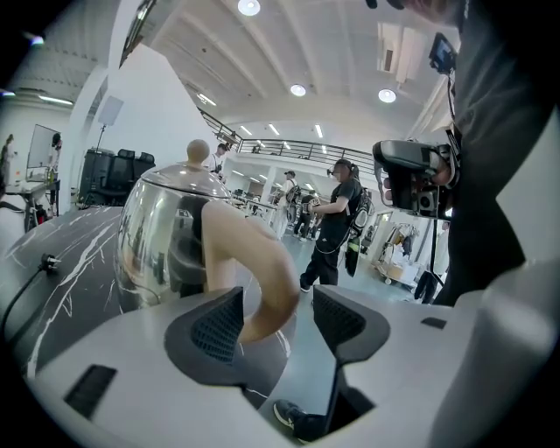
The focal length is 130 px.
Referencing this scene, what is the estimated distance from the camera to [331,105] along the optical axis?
406.5 cm

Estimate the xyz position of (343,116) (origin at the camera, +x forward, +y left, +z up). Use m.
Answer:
(4.147, -2.534, 4.280)

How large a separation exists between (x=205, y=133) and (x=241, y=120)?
4072 millimetres

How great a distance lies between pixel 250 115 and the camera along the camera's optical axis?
18.370 feet

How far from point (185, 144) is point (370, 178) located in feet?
18.413

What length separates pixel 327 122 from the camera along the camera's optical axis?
454.6 centimetres

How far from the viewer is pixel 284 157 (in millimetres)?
4934

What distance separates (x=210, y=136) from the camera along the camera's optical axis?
3.296 metres

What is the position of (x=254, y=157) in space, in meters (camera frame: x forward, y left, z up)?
(5.520, 1.175, 2.938)

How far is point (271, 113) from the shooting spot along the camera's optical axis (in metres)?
5.198

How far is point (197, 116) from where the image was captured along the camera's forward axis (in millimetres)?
2666

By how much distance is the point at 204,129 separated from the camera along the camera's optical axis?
9.935ft

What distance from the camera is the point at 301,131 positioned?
6.025 metres

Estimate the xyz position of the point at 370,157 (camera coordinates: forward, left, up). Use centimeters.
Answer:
(391.1, -323.7, 234.5)
